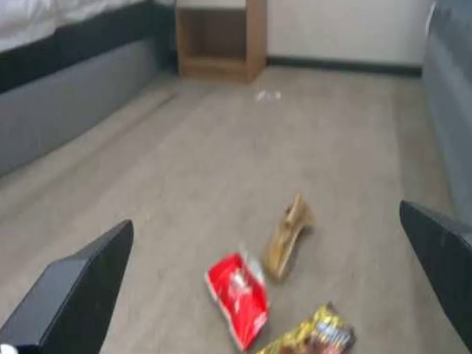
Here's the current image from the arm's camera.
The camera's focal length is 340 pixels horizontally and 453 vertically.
Sanity check: how long is the red snack wrapper really? A rough figure will do. 15 centimeters.
I'm curious how wide the red snack wrapper is. A rough figure will do. 8 centimeters.
depth from camera for the red snack wrapper
A rough figure will do. 60 centimeters.
